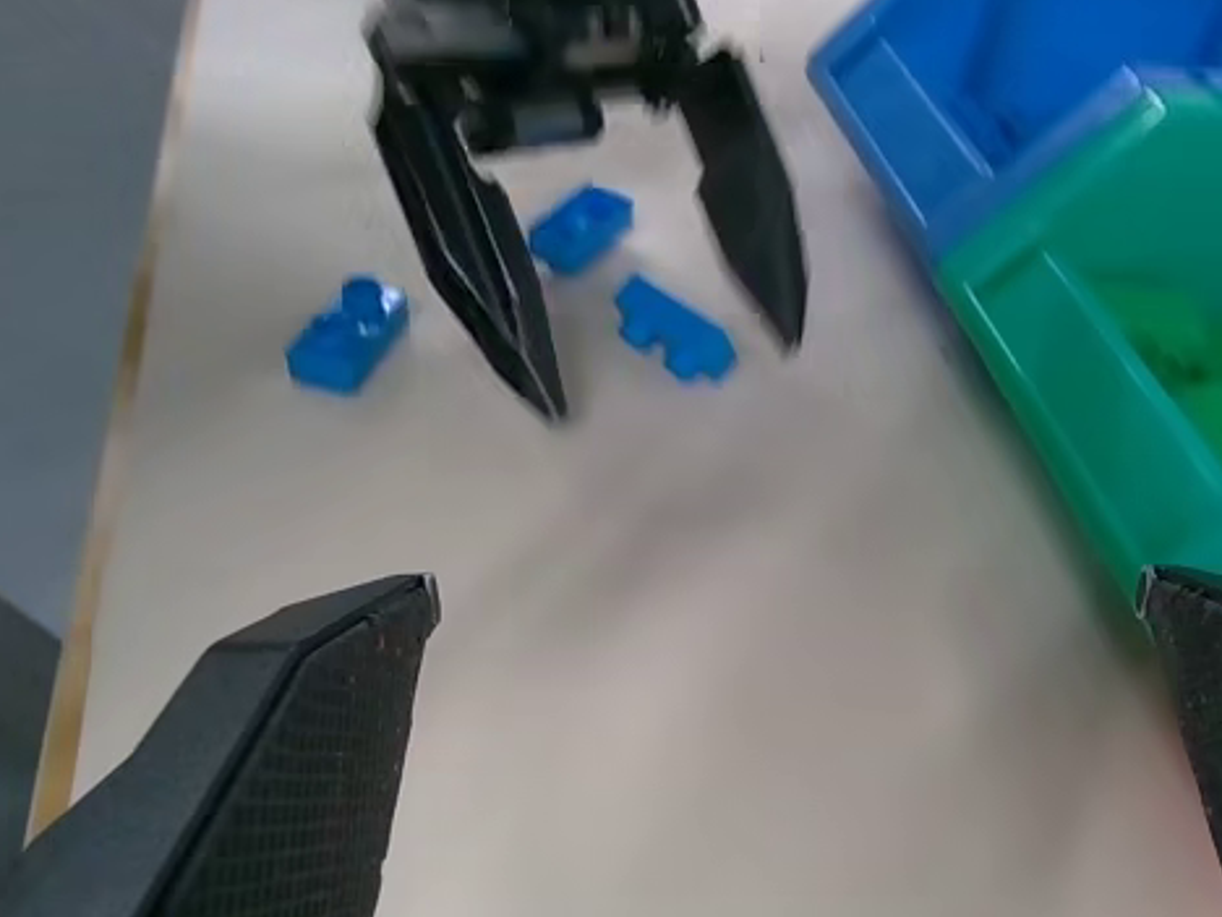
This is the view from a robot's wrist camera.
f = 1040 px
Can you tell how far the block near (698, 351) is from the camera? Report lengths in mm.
256 mm
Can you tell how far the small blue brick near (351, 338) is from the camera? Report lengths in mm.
230 mm
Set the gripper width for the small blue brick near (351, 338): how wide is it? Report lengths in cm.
1.6 cm
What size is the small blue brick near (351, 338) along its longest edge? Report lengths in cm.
3.0 cm
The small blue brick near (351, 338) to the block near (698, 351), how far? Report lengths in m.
0.081 m
